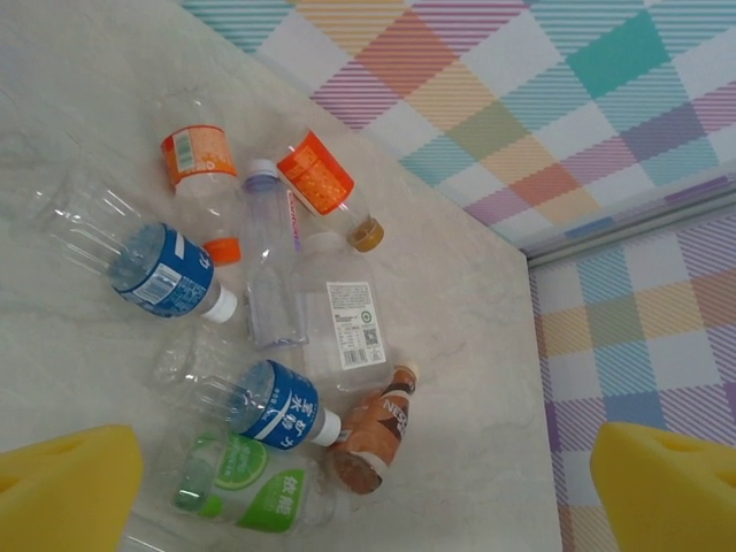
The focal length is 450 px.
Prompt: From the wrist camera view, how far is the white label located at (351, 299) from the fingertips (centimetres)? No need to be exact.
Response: 36

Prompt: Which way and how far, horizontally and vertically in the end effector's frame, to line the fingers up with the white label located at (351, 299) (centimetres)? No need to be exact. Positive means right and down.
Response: -1, 14

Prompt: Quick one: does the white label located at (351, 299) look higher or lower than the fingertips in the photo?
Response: higher

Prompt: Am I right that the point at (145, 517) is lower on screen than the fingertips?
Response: yes

